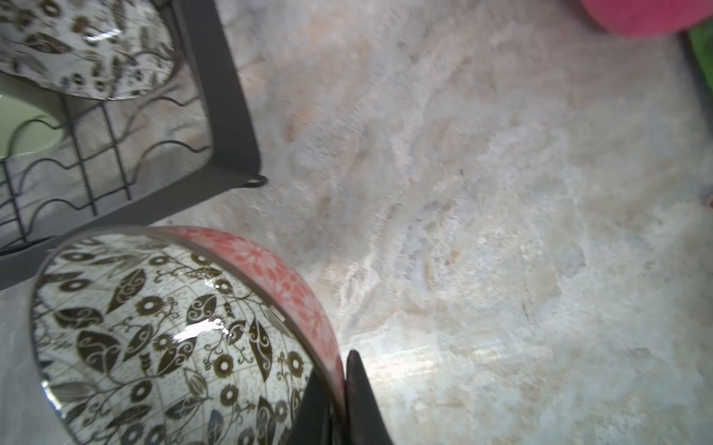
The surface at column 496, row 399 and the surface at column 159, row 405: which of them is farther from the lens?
The surface at column 496, row 399

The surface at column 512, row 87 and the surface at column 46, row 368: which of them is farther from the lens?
The surface at column 512, row 87

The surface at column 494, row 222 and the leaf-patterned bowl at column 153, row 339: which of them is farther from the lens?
The surface at column 494, row 222

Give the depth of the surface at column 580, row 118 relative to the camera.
16.3 centimetres

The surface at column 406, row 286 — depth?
18.8 centimetres

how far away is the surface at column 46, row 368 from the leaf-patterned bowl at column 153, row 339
3.6 centimetres

